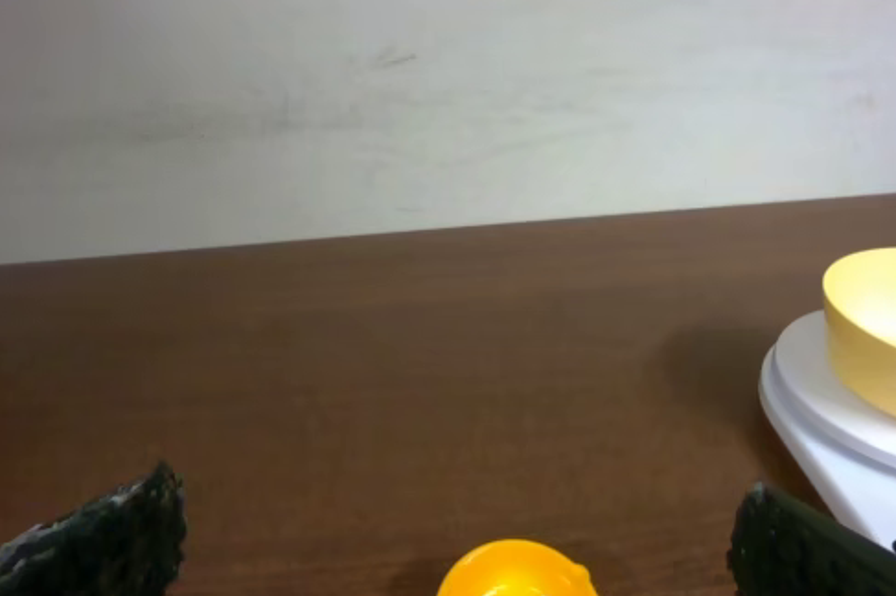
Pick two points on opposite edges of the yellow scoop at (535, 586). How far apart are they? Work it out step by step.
Actual size ≈ 5.9 cm
Opposite edges: (440, 586), (593, 586)
Size in pixels = 593 - 440 = 153 px
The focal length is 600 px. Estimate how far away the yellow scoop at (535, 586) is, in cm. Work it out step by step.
Distance = focal length × actual size / size in pixels = 600 × 5.9 / 153 = 23.1 cm
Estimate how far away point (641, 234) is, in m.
0.581
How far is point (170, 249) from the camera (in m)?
0.633
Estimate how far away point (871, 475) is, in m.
0.279
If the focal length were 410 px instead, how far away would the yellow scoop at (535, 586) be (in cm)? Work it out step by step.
Distance = focal length × actual size / size in pixels = 410 × 5.9 / 153 = 15.8 cm
